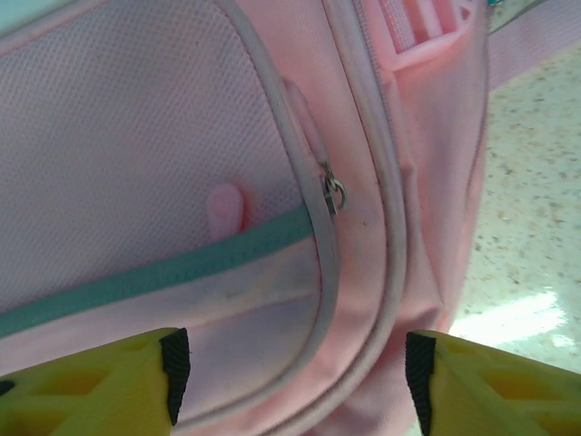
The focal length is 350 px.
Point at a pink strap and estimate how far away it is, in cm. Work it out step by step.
Location: (547, 29)
Edge pixels: (520, 17), (543, 59)
Span in pixels = √((543 - 520)² + (59 - 17)²) = 48 px
Real span ≈ 2.4 cm
Depth = focal length × real span / span in pixels = 350 × 2.4 / 48 = 17.5 cm
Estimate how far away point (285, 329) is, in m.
0.12
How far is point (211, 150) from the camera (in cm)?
11.7
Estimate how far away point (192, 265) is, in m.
0.12
